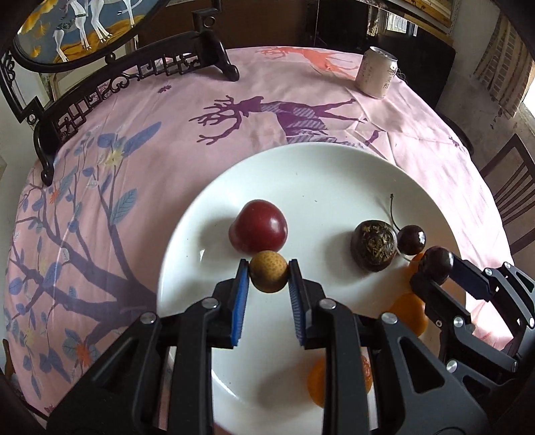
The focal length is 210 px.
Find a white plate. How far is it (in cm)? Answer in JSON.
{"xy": [334, 174], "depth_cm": 18.0}
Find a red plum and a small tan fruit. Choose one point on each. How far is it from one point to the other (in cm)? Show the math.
Red plum: pixel (259, 231), depth ~ 12.8 cm
Small tan fruit: pixel (269, 276), depth ~ 10.9 cm
Gap across the image ~ 2.4 cm
Depth gap = 12.8 - 10.9 = 1.9 cm
Straight-line distance = sqrt(gap across the image**2 + depth gap**2) = sqrt(2.4**2 + 1.9**2) = 3.1 cm
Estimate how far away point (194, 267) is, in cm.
13.5
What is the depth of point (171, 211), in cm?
17.1
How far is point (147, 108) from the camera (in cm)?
25.2
